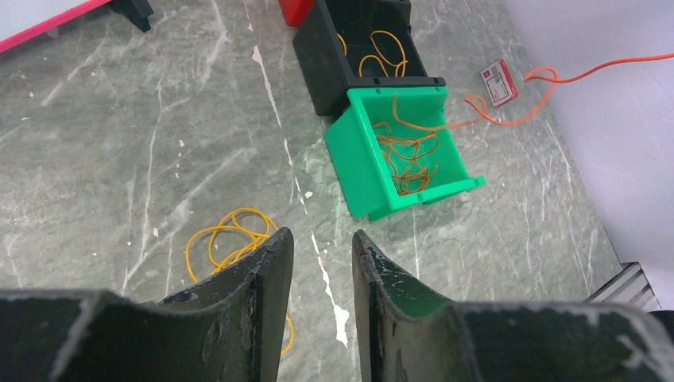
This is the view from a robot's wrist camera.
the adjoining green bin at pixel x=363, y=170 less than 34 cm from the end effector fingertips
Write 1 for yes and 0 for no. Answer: 1
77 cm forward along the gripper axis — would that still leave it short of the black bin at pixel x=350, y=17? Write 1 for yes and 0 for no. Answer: 0
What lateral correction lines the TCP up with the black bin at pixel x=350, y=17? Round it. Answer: 2 cm to the right
